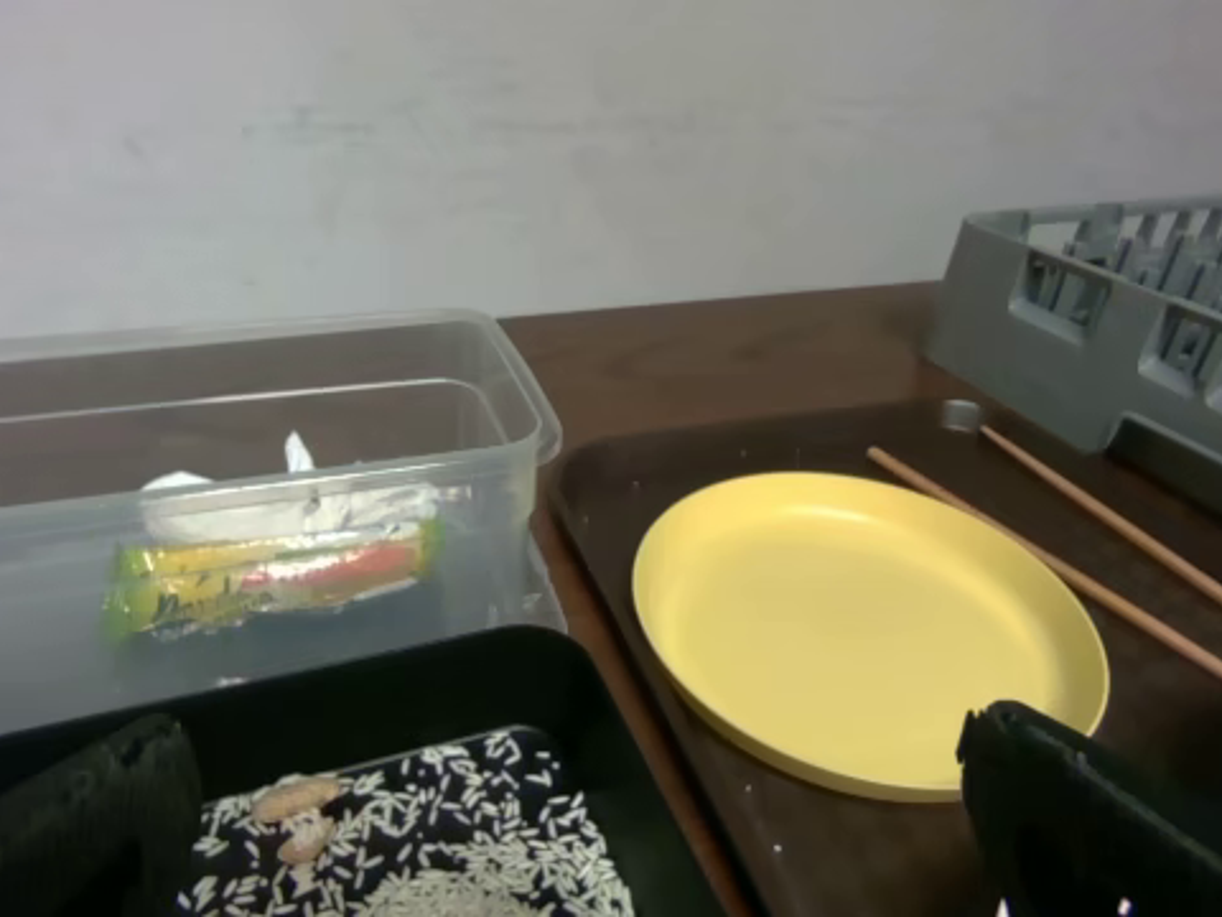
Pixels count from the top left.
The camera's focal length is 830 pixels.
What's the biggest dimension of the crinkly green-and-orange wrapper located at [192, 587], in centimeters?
~9.8 centimeters

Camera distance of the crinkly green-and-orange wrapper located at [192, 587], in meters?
~0.257 meters

